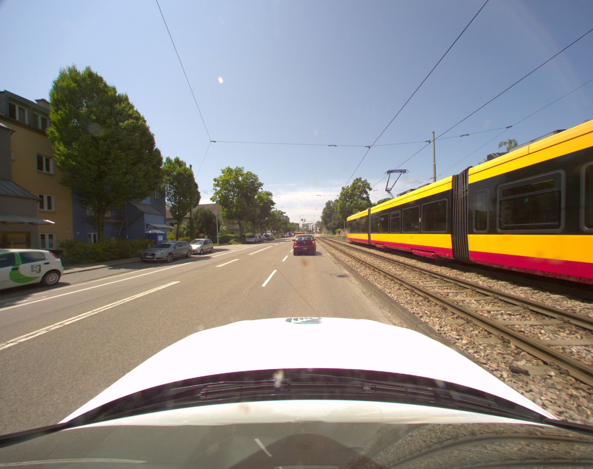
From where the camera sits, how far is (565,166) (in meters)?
4.46

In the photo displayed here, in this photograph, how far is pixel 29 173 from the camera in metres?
14.7

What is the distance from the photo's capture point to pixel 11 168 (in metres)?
13.0

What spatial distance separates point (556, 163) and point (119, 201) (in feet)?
77.4

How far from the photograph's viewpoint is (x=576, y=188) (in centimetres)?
425

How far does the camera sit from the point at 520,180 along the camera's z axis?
537cm

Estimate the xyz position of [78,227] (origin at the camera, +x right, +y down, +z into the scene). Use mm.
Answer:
(-17774, -459, 17730)

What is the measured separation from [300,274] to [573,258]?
266 inches

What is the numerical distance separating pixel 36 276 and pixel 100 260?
26.0 ft

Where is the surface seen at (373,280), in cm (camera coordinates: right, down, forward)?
(220, 141, 671)

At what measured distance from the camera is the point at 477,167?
6873 mm

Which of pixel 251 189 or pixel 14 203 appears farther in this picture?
pixel 251 189

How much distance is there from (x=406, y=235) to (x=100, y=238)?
2172 cm

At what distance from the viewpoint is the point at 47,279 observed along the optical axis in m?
8.81

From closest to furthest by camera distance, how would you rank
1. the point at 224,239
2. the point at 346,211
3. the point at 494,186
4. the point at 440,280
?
1. the point at 494,186
2. the point at 440,280
3. the point at 224,239
4. the point at 346,211

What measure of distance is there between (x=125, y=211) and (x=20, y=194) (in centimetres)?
874

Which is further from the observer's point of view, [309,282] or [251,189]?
[251,189]

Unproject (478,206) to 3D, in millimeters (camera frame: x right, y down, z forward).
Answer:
(5514, -802, 6880)

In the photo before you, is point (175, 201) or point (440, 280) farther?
point (175, 201)

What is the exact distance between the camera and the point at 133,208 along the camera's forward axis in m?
21.4

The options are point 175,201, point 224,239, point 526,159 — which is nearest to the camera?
point 526,159

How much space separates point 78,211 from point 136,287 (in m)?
17.0

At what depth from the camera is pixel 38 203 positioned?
1311 cm
